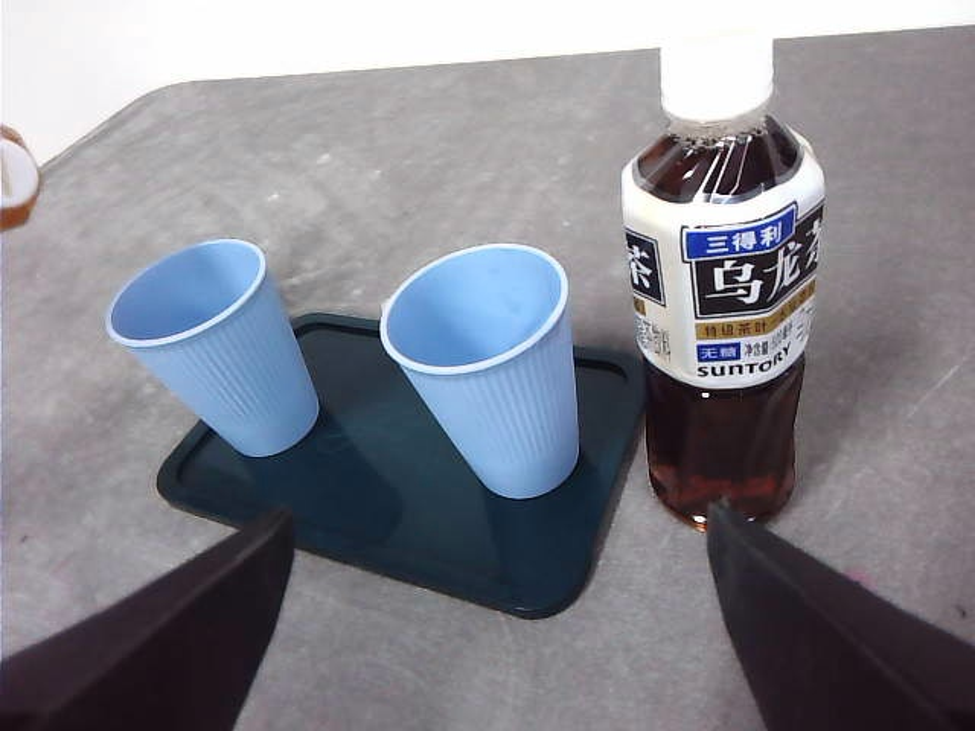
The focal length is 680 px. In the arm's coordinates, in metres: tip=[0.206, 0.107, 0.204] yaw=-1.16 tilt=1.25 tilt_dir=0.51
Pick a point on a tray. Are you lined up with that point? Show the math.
Tray: at (381, 494)
Going straight down, the gripper lands: below the image
Offset right in the image ≈ -0.112 m
Offset up in the image ≈ 0.158 m
Image right, in the arm's axes = (cos(yaw), sin(yaw)) = (cos(-1.16), sin(-1.16)) = (0.399, -0.917)
Image up, in the arm's axes = (-sin(yaw), cos(yaw)) = (0.917, 0.399)
Move = offset right · image right + offset up · image up = -0.112 · (0.399, -0.917) + 0.158 · (0.917, 0.399) = (0.100, 0.166) m
New position = tip + move = (0.206, 0.107) + (0.100, 0.166) = (0.306, 0.273) m
Distance to move = √(0.100² + 0.166²) = 0.194 m
Lined up (within 0.02 m)? 0.194 ≥ 0.02, so no
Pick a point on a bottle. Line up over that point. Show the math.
Bottle: at (722, 197)
Going straight down, the gripper lands: below the image
Offset right in the image ≈ 0.064 m
Offset up in the image ≈ 0.107 m
Image right, in the arm's axes = (cos(yaw), sin(yaw)) = (cos(-1.16), sin(-1.16)) = (0.399, -0.917)
Image up, in the arm's axes = (-sin(yaw), cos(yaw)) = (0.917, 0.399)
Move = offset right · image right + offset up · image up = 0.064 · (0.399, -0.917) + 0.107 · (0.917, 0.399) = (0.124, -0.016) m
New position = tip + move = (0.206, 0.107) + (0.124, -0.016) = (0.330, 0.091) m
Distance to move = √(0.124² + (-0.016)²) = 0.125 m
Lined up to begin with (within 0.02 m)? 0.125 ≥ 0.02, so no
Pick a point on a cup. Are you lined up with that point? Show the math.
Cup: at (249, 399)
Going straight down, the gripper lands: below the image
Offset right in the image ≈ -0.170 m
Offset up in the image ≈ 0.191 m
Image right, in the arm's axes = (cos(yaw), sin(yaw)) = (cos(-1.16), sin(-1.16)) = (0.399, -0.917)
Image up, in the arm's axes = (-sin(yaw), cos(yaw)) = (0.917, 0.399)
Move = offset right · image right + offset up · image up = -0.170 · (0.399, -0.917) + 0.191 · (0.917, 0.399) = (0.107, 0.232) m
New position = tip + move = (0.206, 0.107) + (0.107, 0.232) = (0.313, 0.339) m
Distance to move = √(0.107² + 0.232²) = 0.255 m
Lined up (within 0.02 m)? 0.255 ≥ 0.02, so no
